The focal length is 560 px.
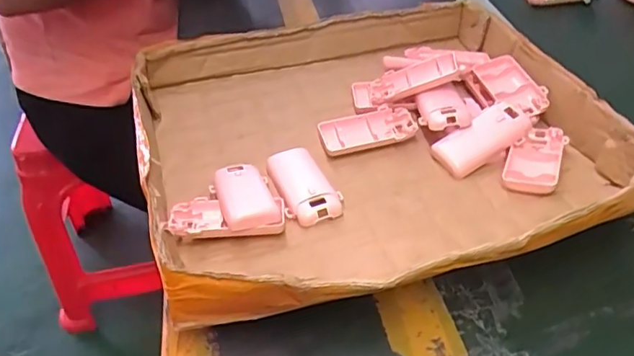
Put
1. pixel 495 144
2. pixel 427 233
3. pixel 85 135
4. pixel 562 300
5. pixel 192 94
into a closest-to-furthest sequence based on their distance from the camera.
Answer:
pixel 562 300
pixel 427 233
pixel 495 144
pixel 192 94
pixel 85 135

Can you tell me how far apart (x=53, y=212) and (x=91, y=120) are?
0.836 ft

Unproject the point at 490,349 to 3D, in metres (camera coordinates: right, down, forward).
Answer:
(0.122, 0.120, 0.389)

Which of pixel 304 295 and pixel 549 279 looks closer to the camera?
pixel 304 295

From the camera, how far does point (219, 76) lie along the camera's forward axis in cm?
62.9

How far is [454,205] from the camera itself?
0.480m

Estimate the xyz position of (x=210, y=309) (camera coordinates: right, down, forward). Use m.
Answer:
(-0.070, 0.087, 0.372)

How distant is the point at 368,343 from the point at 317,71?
350mm

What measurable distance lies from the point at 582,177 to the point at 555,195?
1.54 inches

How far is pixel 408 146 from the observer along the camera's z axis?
0.544 metres

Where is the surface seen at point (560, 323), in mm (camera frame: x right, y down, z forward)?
(177, 105, 401)

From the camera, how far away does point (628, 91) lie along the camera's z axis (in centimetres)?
71.2

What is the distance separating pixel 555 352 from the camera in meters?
0.387

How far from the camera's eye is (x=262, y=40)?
0.620 m

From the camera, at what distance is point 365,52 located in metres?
0.666

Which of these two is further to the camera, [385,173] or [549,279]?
[385,173]

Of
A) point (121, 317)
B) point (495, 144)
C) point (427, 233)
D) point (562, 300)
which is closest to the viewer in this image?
point (562, 300)

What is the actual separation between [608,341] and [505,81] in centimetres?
29.2

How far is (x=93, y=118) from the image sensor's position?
846mm

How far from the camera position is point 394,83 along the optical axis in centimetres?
58.8

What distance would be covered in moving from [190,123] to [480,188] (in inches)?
11.68

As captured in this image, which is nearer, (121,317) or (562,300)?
(562,300)

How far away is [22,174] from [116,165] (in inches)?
8.57
